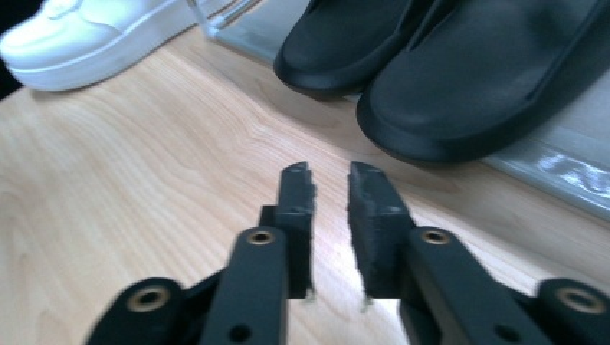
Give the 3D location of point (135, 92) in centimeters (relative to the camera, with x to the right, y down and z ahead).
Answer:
(-17.2, -8.1, 31.7)

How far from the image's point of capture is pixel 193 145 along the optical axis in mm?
253

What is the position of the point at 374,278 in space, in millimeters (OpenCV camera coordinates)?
(18, 28, 81)

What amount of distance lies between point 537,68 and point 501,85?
2.1 cm

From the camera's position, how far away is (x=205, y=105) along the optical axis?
277mm

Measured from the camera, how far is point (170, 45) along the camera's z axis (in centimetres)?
35.4

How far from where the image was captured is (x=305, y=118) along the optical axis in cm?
23.9

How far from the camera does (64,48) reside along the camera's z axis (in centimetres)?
31.8

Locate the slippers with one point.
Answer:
(488,79)

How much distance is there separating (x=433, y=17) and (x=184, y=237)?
0.219 metres

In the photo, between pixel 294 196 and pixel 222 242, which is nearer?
pixel 294 196

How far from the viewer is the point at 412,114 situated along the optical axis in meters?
0.169

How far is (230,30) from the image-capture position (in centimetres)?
32.4

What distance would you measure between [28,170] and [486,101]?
1.229ft

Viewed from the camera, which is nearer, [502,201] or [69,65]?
[502,201]

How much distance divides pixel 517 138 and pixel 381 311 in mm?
114

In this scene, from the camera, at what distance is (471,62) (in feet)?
0.598
